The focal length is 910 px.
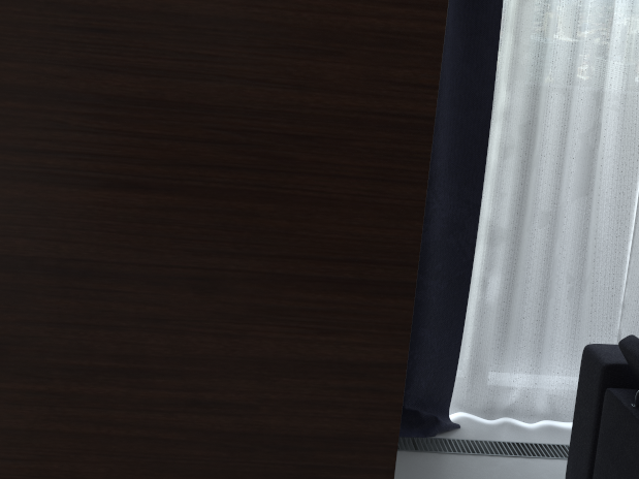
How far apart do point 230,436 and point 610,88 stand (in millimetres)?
2234

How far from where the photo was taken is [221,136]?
1.45 m

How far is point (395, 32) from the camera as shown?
143 cm

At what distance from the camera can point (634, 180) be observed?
10.9 ft

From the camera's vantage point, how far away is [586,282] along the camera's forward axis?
3376 mm

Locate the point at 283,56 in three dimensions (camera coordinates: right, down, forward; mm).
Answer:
(-57, -289, 1422)

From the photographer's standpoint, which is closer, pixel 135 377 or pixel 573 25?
pixel 135 377

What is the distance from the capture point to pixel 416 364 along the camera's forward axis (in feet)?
10.9

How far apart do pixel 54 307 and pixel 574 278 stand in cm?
231

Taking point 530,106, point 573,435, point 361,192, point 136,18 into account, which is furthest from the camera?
point 530,106

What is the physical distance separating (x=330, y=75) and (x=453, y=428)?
2.22 m

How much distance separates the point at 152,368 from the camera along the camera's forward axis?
1531 millimetres

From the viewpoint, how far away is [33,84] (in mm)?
1401

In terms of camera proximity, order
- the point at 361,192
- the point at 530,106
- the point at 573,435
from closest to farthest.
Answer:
the point at 361,192 → the point at 573,435 → the point at 530,106

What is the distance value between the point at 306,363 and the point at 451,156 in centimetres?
176

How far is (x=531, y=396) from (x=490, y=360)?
0.20 metres

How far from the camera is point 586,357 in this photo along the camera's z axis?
2891 millimetres

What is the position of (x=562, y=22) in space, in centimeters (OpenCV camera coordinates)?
(87, -77, 318)

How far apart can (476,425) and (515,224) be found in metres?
0.76

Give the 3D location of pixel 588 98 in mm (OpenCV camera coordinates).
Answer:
(964, -502, 3217)

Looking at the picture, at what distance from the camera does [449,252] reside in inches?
128

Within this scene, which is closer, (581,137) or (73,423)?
(73,423)

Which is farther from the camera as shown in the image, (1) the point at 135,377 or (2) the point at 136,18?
(1) the point at 135,377
